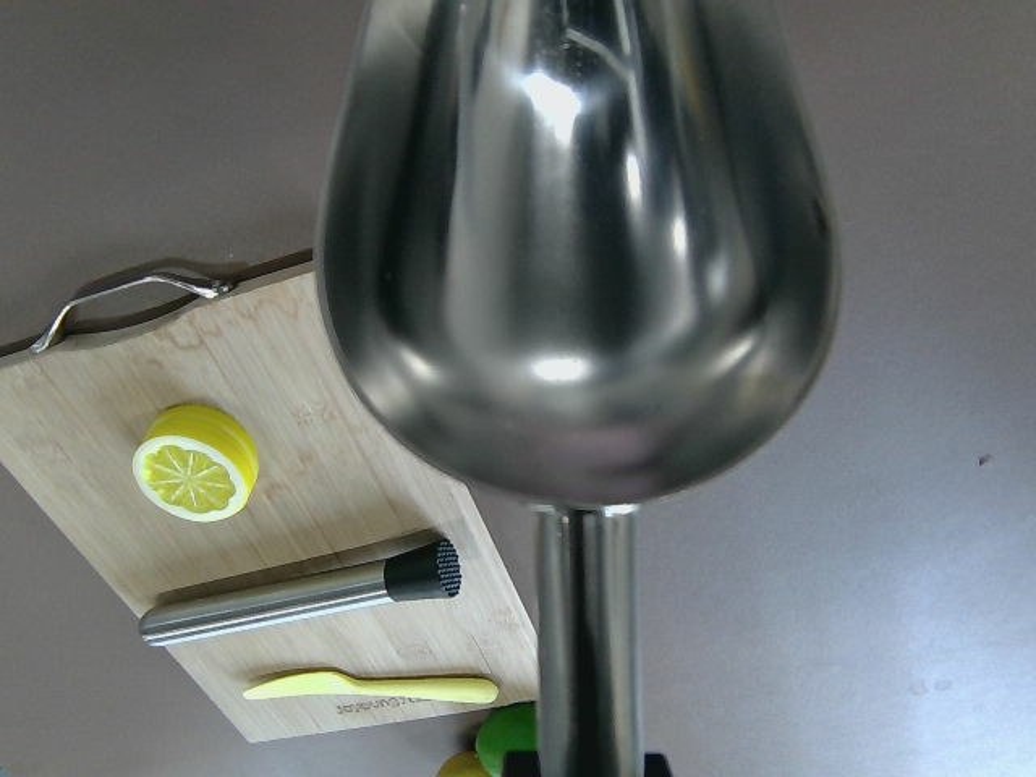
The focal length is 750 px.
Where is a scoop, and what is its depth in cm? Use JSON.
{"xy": [577, 254], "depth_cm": 12.2}
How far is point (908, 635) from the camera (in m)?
0.469
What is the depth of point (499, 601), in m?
0.452
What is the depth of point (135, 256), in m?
0.360
